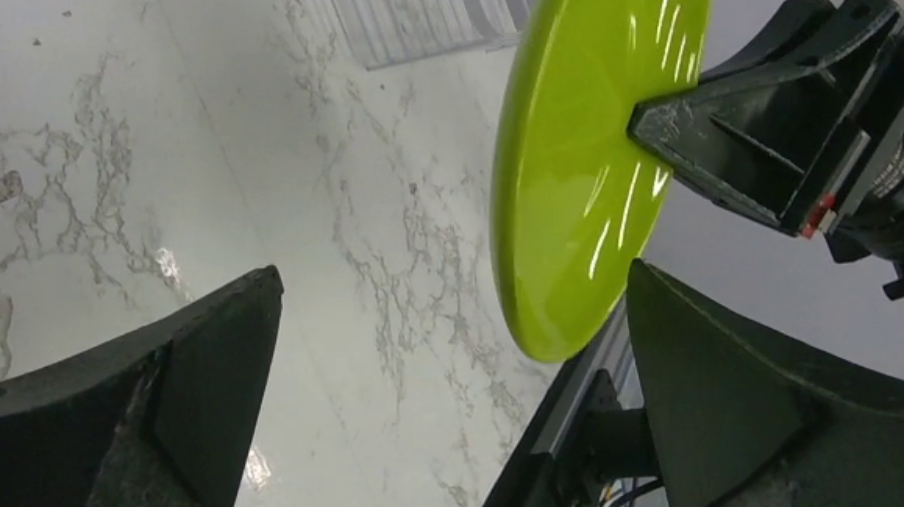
**Question:** aim check on the green plate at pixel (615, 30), tolerance 2.5 cm
Return a boolean.
**Answer:** false

**Question:** Approach-axis distance from fingertips to the green plate, please.
**Answer:** about 9 cm

